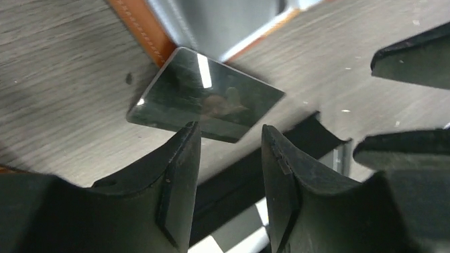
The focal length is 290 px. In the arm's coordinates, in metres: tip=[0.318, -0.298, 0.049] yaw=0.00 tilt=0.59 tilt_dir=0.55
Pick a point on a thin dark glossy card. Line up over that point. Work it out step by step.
Thin dark glossy card: at (200, 92)
Spot straight below the gripper: (205, 102)
Error right in the image ≈ -0.003 m
Error up in the image ≈ 0.009 m
Image right, in the arm's axes = (cos(yaw), sin(yaw)) = (cos(0.00), sin(0.00)) = (1.000, 0.000)
Image up, in the arm's axes = (-sin(yaw), cos(yaw)) = (0.000, 1.000)
Move = error right × image right + error up × image up = -0.003 × (1.000, 0.000) + 0.009 × (0.000, 1.000) = (-0.003, 0.009) m
Goal = tip + move = (0.318, -0.298) + (-0.003, 0.009) = (0.315, -0.289) m
Length of the move = √((-0.003)² + 0.009²) = 0.009 m
Already lined up (within 0.02 m)? 0.009 < 0.02, so yes
